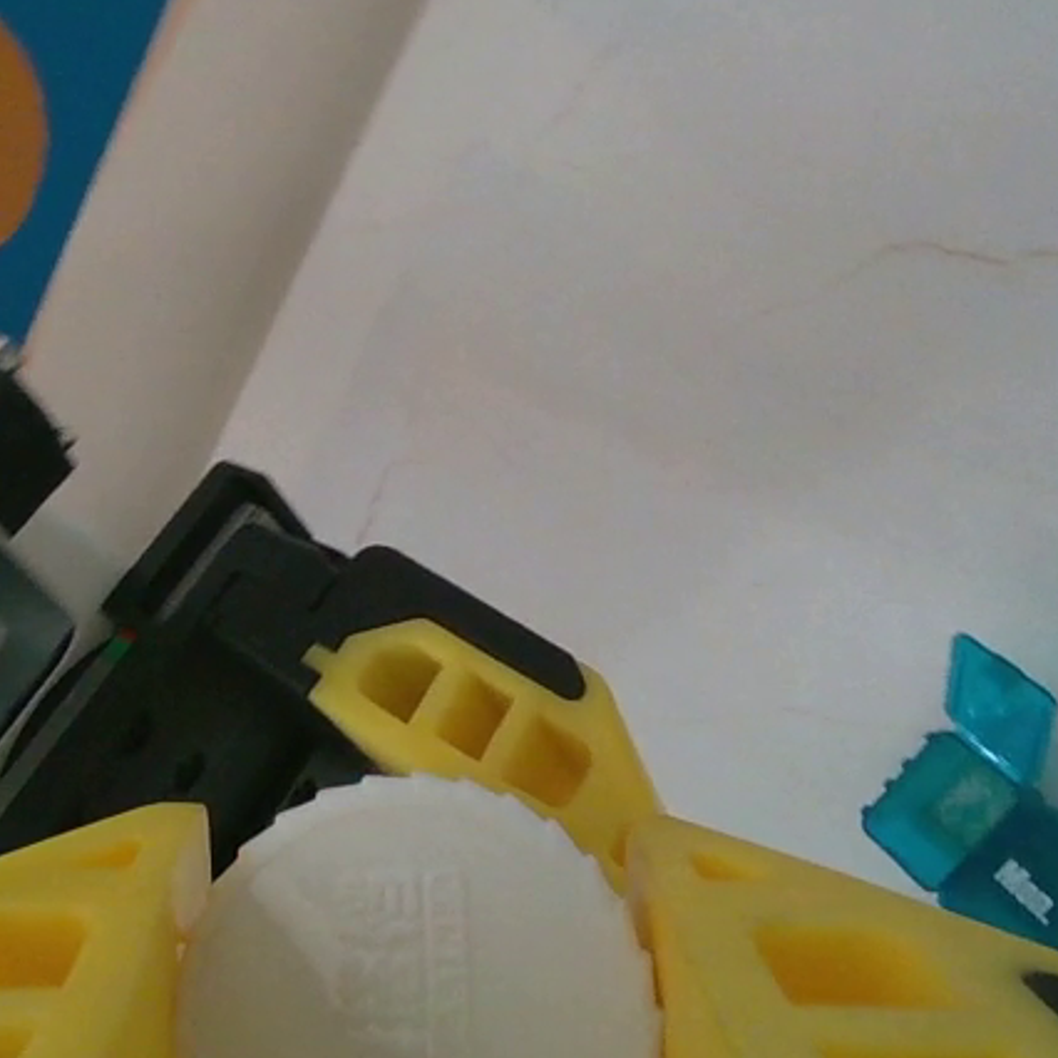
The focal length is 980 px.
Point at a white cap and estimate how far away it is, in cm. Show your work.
Location: (418, 944)
Edges: (189, 941), (637, 941)
Span in the image = 637 - 189 = 448 px
Real span: about 3.4 cm
Distance = focal length * real span / span in the image = 980 * 3.4 / 448 = 7.4 cm
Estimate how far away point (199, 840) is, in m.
0.08
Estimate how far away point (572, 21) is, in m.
0.52
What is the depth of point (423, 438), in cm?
51.4
